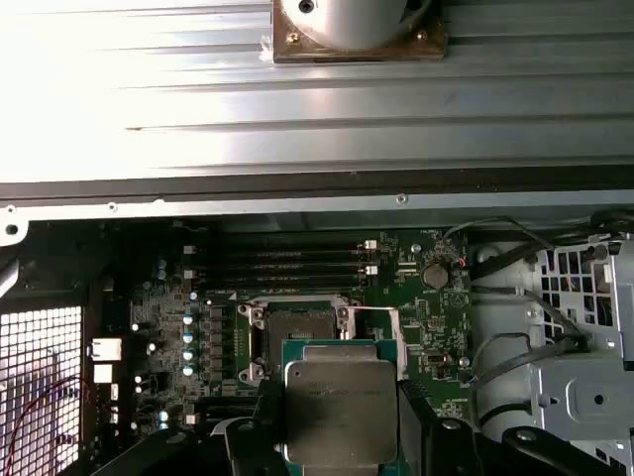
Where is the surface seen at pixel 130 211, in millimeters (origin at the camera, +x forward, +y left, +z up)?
(186, 89, 15)

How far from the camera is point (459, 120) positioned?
358 mm

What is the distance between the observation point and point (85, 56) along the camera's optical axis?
1.208 feet

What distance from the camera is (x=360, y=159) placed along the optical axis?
1.169 ft

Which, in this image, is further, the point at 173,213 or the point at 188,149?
the point at 188,149

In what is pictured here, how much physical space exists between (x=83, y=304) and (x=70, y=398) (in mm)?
67

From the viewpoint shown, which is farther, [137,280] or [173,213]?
[137,280]

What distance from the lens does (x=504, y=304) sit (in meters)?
0.34

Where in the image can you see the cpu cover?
[378, 336]

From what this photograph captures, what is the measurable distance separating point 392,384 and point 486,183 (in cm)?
10.3

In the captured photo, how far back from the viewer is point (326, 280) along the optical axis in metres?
0.33

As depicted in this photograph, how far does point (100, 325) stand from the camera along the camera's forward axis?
12.34 inches

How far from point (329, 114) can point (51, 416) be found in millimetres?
320

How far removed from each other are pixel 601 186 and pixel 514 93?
0.706 ft

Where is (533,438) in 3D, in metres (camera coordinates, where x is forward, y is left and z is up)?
(0.100, -0.056, -0.051)

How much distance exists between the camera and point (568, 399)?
0.781ft

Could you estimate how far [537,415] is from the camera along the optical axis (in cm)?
24.3

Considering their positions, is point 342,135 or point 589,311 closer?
point 589,311
